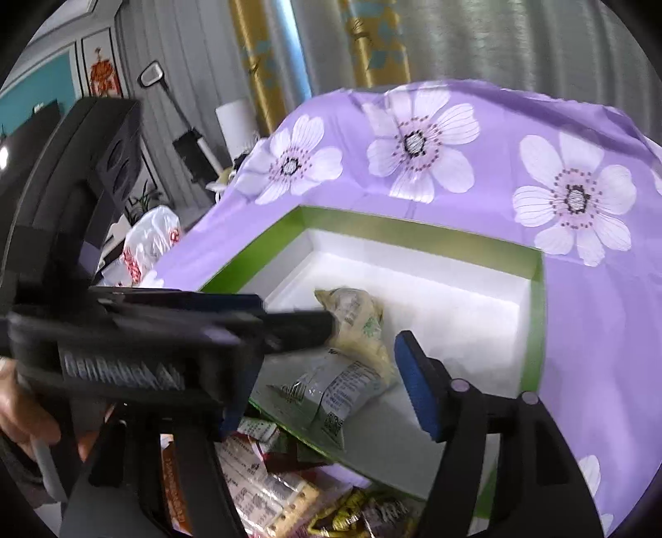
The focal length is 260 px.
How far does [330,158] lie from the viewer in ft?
1.671

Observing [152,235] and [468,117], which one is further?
[152,235]

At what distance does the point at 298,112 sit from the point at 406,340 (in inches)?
23.80

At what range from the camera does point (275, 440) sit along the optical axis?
0.411 ft

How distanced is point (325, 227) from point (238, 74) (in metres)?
1.202

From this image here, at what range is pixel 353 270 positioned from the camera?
0.982 ft

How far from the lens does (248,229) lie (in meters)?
0.420

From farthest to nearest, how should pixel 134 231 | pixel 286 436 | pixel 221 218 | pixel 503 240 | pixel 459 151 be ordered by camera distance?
pixel 134 231 > pixel 221 218 > pixel 459 151 > pixel 503 240 > pixel 286 436

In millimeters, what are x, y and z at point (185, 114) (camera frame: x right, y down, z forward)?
(-950, -1012, 1211)

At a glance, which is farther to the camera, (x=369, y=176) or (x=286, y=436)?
(x=369, y=176)

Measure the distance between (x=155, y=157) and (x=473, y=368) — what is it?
251.8 centimetres

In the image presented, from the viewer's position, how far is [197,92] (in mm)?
1060

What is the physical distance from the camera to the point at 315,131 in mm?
502

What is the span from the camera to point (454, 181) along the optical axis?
382mm

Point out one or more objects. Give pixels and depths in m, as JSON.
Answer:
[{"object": "white plastic bag", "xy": [151, 244], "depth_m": 0.660}]

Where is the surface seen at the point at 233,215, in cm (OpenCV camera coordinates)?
(-20.0, -11.1, 47.9)

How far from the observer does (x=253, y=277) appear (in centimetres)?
26.9

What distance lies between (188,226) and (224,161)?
0.590m
